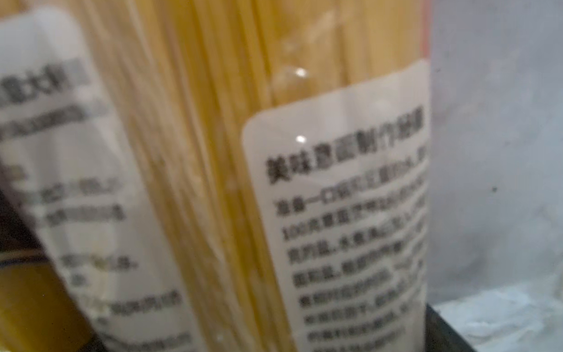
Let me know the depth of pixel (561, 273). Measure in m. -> 0.101 m
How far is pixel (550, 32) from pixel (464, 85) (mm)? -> 20 mm
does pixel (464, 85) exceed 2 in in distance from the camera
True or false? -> true
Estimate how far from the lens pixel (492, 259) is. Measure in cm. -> 9.7 cm
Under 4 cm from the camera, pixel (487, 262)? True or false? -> false
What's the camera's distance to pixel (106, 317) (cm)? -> 6.3 cm
